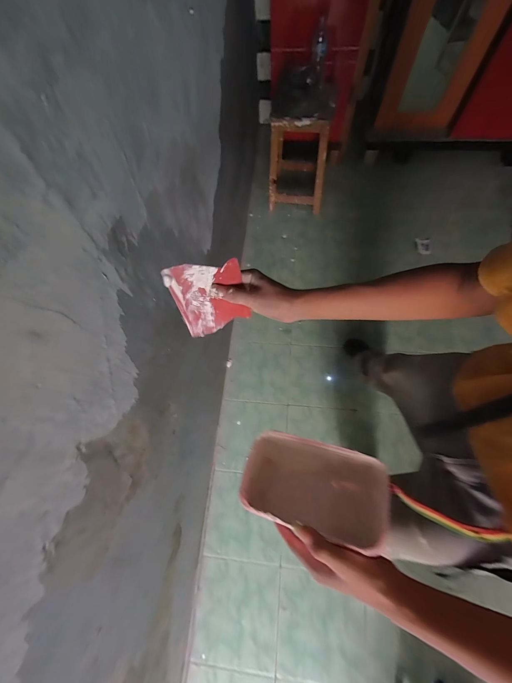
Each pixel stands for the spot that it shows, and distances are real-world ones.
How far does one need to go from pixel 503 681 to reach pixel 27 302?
58.5 cm

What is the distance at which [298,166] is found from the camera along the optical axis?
1.69m

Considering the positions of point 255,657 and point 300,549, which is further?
point 255,657

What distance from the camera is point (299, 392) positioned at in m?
1.26

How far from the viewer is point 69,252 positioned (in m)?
0.33

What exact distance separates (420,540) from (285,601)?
30.93 inches

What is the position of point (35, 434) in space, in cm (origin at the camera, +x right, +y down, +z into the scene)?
(-24.8, 10.4, 30.4)

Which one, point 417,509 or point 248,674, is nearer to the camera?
point 417,509

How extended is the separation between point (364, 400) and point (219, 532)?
811mm

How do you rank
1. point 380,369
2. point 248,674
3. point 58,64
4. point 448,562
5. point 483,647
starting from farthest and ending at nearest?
point 248,674 > point 380,369 > point 448,562 > point 58,64 > point 483,647

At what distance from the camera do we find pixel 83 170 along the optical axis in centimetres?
35.0

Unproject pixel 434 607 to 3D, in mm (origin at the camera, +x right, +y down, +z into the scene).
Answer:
(192, 285, 291)

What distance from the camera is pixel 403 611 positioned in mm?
285

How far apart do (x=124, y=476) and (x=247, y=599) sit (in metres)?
0.87

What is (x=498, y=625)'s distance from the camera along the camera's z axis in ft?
0.93

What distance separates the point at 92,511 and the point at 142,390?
21.0 cm

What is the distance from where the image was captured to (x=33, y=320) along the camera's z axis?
290mm

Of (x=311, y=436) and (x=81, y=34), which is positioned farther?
(x=311, y=436)

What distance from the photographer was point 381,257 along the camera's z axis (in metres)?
1.55

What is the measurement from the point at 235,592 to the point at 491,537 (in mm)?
980

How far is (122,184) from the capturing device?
0.44m

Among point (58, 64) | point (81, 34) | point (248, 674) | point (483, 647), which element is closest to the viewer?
point (483, 647)

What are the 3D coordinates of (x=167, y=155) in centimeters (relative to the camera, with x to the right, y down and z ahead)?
(-19.5, -40.8, 59.3)
